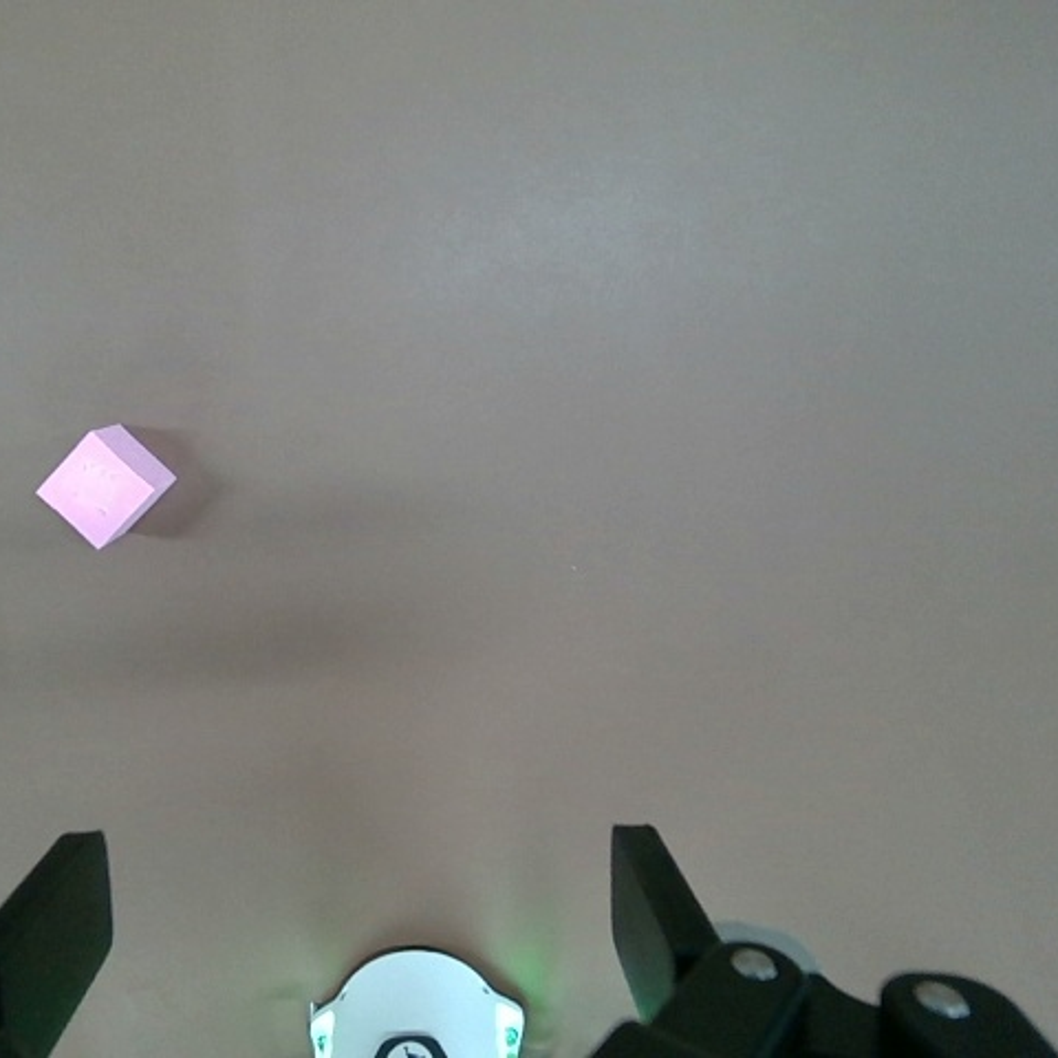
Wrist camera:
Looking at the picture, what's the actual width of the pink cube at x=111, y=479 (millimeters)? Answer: about 75 mm
